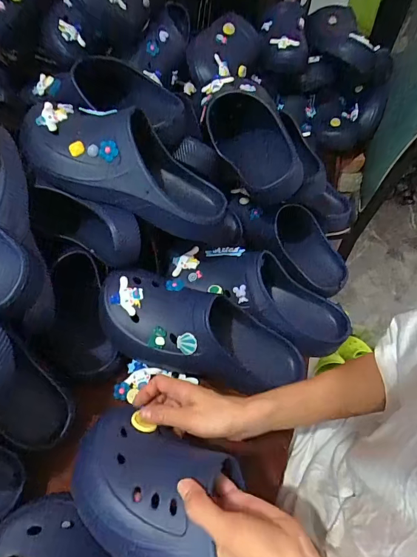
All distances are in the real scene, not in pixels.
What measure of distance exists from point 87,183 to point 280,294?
0.334 meters

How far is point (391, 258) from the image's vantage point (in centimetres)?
162.3

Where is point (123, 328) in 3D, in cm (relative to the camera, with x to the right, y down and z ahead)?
(-11.1, 6.5, 48.3)

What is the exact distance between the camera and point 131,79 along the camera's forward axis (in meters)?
0.550

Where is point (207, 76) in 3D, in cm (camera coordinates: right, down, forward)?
(-0.3, -42.0, 76.7)

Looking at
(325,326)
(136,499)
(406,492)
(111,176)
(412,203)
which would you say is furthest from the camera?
(412,203)

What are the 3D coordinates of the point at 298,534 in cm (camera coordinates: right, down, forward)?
(7.4, 21.0, 30.2)

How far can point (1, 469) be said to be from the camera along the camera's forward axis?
41.6 cm

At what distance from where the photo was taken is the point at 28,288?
434mm

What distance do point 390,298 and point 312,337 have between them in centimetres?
108.2

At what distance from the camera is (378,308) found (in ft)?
4.706

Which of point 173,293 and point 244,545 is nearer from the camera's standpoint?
point 244,545

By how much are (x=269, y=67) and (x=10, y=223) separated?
65.4cm

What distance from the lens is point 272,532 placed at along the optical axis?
0.967ft

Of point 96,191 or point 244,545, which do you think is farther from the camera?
point 96,191

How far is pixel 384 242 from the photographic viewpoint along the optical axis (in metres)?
1.676

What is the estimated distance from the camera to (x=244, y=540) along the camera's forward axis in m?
0.283

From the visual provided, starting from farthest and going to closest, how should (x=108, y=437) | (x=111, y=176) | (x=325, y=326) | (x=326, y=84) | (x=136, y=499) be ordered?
(x=326, y=84) > (x=325, y=326) > (x=111, y=176) > (x=108, y=437) > (x=136, y=499)

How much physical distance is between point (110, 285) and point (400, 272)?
1441 millimetres

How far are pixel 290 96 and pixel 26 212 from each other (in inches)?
26.26

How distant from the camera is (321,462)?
19.98 inches

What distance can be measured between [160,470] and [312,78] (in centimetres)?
87.7

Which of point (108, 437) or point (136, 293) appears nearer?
point (108, 437)
